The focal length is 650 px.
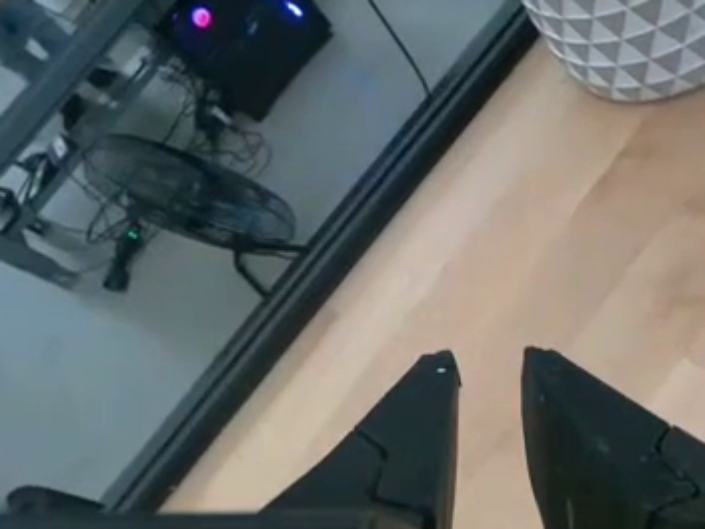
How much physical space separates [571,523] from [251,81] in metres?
2.54

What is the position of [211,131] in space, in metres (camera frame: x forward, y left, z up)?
(2.660, 0.557, 0.533)

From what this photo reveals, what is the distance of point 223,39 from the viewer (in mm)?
2370

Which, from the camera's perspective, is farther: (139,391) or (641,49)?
(139,391)

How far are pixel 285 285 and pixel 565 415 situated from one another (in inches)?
14.00

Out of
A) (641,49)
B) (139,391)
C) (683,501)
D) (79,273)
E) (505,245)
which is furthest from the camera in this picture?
(79,273)

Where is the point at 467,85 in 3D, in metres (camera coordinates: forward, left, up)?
(0.424, -0.077, 0.119)

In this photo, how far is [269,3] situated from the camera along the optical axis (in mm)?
2388

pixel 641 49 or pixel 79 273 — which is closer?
pixel 641 49

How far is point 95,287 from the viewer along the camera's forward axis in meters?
2.60

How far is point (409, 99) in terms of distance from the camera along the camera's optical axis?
2055 mm

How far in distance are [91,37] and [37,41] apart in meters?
0.56

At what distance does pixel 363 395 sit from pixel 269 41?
7.497 feet

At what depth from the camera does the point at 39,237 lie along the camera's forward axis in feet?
9.40

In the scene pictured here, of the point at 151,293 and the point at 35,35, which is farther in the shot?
the point at 35,35

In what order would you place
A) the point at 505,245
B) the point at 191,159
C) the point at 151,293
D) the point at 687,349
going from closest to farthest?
the point at 687,349 < the point at 505,245 < the point at 191,159 < the point at 151,293

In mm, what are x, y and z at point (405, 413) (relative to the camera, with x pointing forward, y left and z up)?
(79, -7, -18)

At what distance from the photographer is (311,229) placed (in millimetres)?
2006

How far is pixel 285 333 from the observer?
16.52 inches

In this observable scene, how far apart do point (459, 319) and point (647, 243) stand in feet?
0.35

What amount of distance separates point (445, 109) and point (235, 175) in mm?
1484

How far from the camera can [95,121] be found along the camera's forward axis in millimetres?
2772

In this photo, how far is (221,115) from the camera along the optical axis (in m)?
2.61
